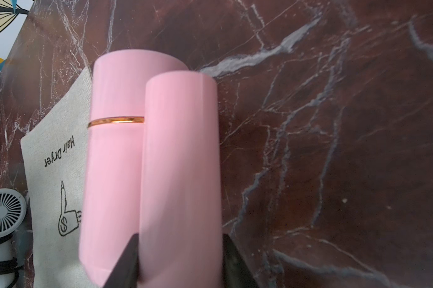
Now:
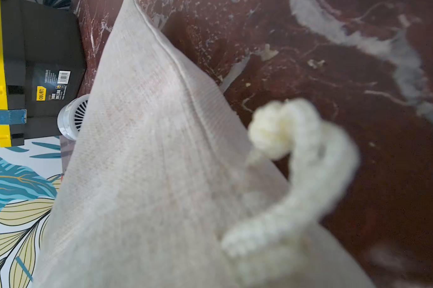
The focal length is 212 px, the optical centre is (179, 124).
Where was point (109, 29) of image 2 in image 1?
[21, 129]
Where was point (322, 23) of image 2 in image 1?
hidden
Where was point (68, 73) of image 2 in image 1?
out of view
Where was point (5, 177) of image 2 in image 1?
out of view
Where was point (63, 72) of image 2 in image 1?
out of view
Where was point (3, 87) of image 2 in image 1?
out of view
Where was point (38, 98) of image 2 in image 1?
out of view
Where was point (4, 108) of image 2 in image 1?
out of view
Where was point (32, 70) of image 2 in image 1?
out of view
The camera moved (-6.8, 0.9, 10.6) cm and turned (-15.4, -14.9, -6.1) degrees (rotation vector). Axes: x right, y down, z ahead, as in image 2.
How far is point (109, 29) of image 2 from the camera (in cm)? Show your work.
In image 1: (21, 129)
Lens distortion: small, but non-square pixels can throw off triangulation
Depth ≈ 33.1 cm
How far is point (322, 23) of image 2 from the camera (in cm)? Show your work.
In image 1: hidden, so can't triangulate
Depth ≈ 10.8 cm
